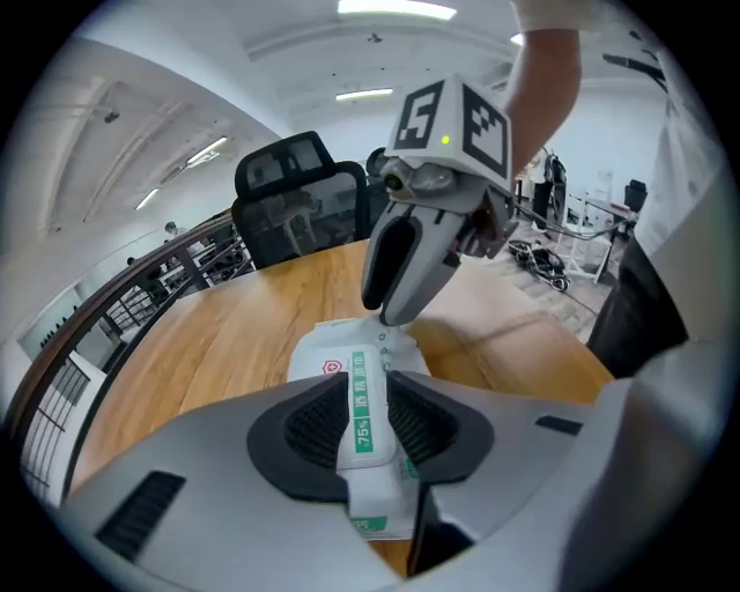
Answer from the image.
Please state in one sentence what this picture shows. Two gripper devices are positioned at a packet of wipes on a wooden table in an indoor workspace.
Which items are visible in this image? Visible items include two grippers, a white and green packet of wipes, a wooden table, a black mesh office chair, a railing, cables and ceiling lights.
From this vantage point, how far off is the black office chair at [294, 195] in centimeters? 54.6 cm
Tell me the distance from the viewpoint to the surface at [512, 380]. (in centimeters) 12.6 cm
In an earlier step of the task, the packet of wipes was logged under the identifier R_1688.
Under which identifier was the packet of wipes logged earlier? The packet of wipes was logged under the identifier R_1688.
Measure how far the black office chair at [294, 195] and the surface at [393, 148] are from each other. (in centimeters) 54.8 cm
Which has the larger depth value, the surface at [370, 438] or the surface at [393, 148]? The surface at [393, 148]
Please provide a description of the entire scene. A fisheye view shows the jaws of a grey and black gripper in the foreground around a white and green packet on a wooden table. A second gripper, bearing black and white square markers, reaches toward the packet, with a person's arm behind it. The background contains a black office chair, a dark railing, cables on the floor and a white ceiling with lights.
